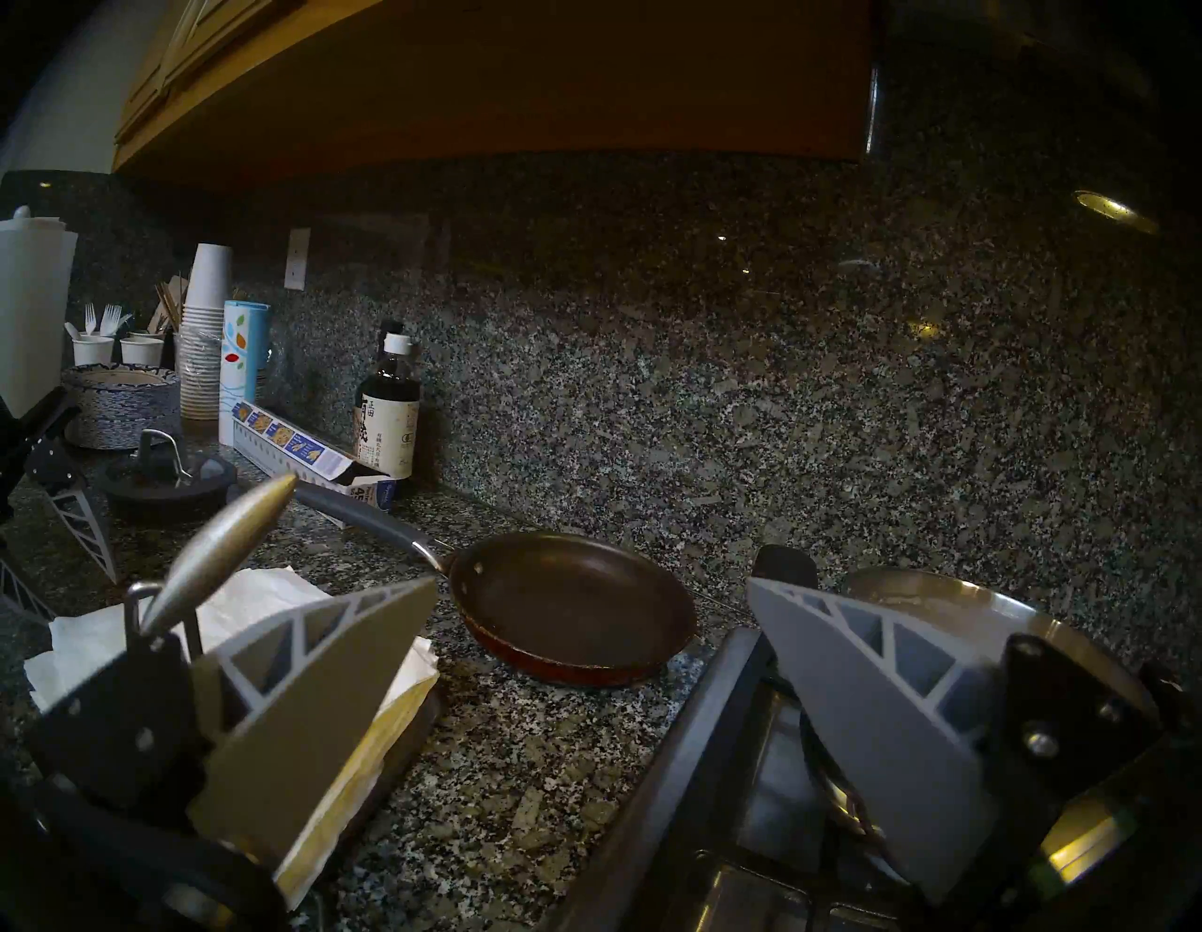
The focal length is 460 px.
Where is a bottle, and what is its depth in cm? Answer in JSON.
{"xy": [386, 399], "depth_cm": 53.2}
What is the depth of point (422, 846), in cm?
18.9
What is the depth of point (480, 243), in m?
0.573
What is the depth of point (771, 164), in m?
0.406
